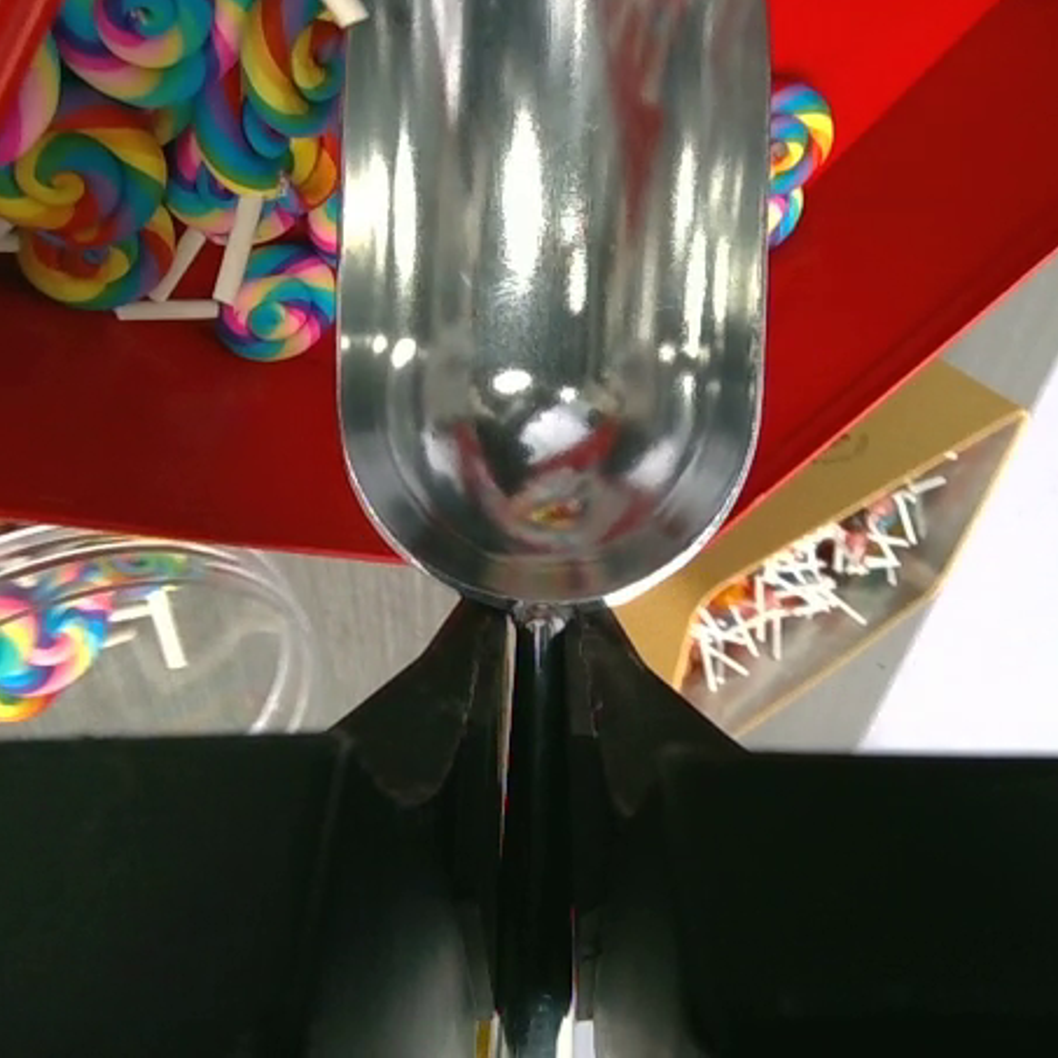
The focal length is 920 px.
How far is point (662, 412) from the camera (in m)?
0.120
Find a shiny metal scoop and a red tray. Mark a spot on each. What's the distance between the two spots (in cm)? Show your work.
Shiny metal scoop: pixel (559, 94), depth ≈ 10.9 cm
Red tray: pixel (1010, 78), depth ≈ 20.7 cm
Gap across the image ≈ 11.4 cm
Depth gap = 20.7 − 10.9 = 9.8 cm
Distance = √(gap across the image² + depth gap²) = √(11.4² + 9.8²) = 15.0 cm
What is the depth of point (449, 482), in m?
0.121
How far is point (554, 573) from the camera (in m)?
0.121
